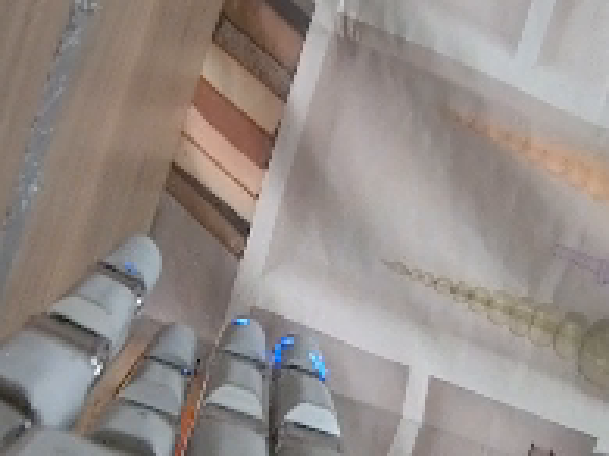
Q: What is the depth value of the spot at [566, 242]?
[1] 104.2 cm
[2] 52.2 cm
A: 2
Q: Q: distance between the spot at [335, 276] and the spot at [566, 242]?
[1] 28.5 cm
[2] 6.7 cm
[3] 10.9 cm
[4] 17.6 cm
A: 4
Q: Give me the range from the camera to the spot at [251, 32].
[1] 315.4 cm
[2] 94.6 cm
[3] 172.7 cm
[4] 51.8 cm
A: 4
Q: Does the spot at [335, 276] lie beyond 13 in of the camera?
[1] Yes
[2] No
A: 1
